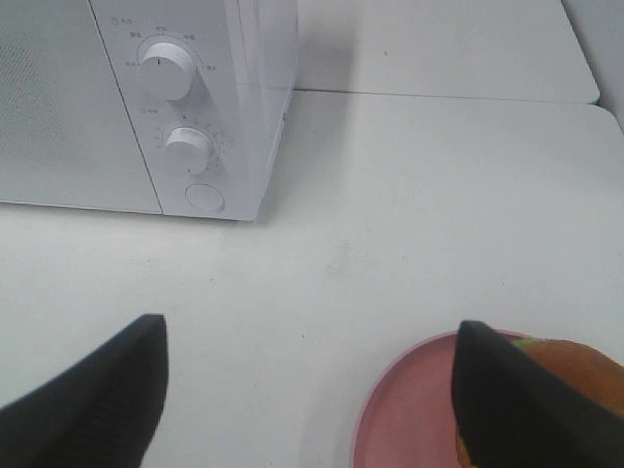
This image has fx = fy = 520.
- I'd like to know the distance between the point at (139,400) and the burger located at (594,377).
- 27 centimeters
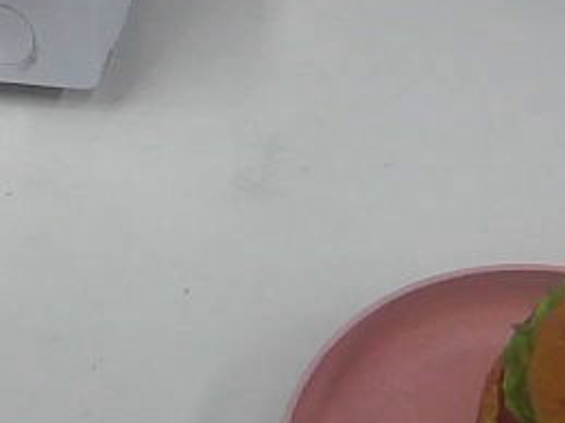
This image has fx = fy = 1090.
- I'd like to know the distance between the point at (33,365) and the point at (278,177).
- 15 centimeters
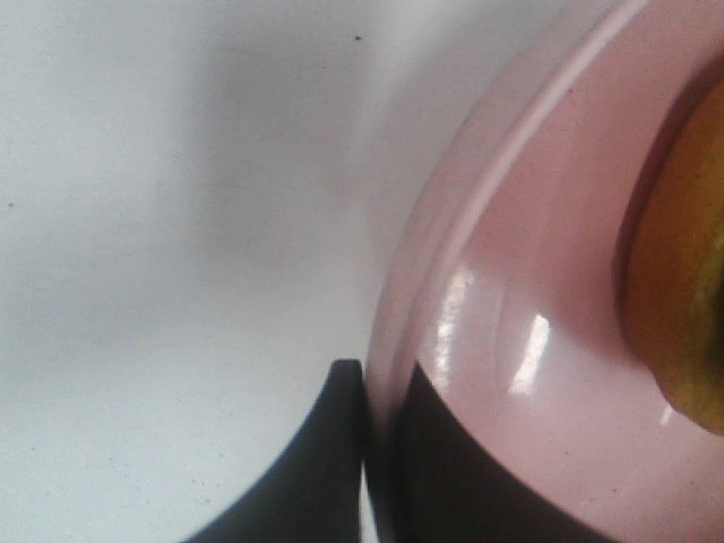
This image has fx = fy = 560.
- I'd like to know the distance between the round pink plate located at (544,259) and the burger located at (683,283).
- 3 centimeters
